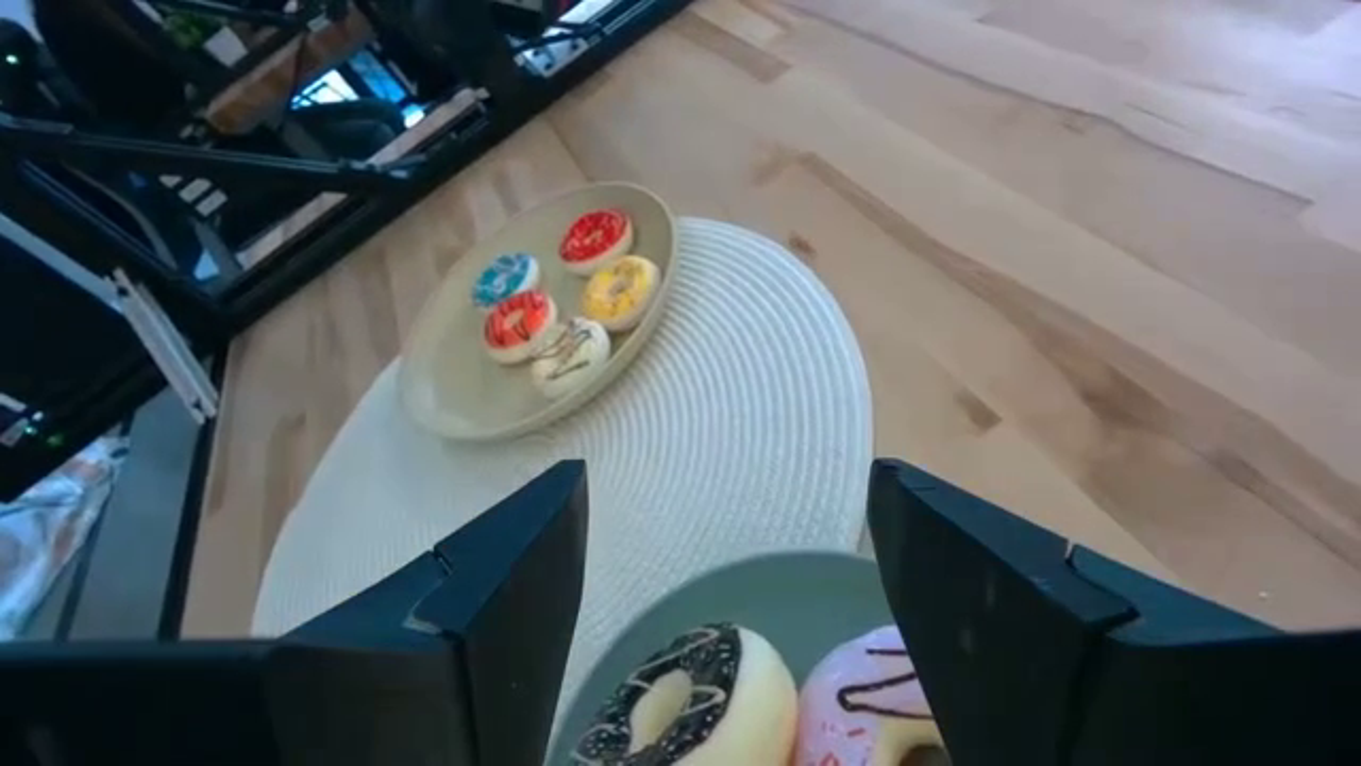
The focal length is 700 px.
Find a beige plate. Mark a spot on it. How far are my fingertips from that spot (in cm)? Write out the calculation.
Where the fingertips would meet: pixel (745, 503), depth ~ 10.9 cm
Beige plate: pixel (475, 401), depth ~ 42.2 cm
Forward = object depth - fingertip depth = 42.2 - 10.9 = 31.3 cm
Right of the fingertips ~ -13.4 cm
Down from the fingertips ~ -0.9 cm
Distance = sqrt(forward**2 + right**2 + down**2) = sqrt(31.3**2 + (-13.4)**2 + (-0.9)**2) = 34.1 cm
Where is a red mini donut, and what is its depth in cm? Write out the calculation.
Location: (598, 241)
Edges: (562, 256), (631, 222)
Size in the image = sqrt((631 - 562)**2 + (256 - 222)**2) = 77 px
Physical size ~ 4.8 cm
Distance from the camera = focal length * physical size / size in the image = 700 * 4.8 / 77 = 43.6 cm
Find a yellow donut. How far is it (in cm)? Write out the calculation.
Location: (622, 288)
Edges: (600, 322), (639, 258)
Size in the image = sqrt((639 - 600)**2 + (322 - 258)**2) = 75 px
Physical size ~ 4.3 cm
Distance from the camera = focal length * physical size / size in the image = 700 * 4.3 / 75 = 40.1 cm
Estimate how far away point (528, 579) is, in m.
0.074
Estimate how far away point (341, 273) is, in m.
0.640
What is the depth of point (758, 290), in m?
0.373
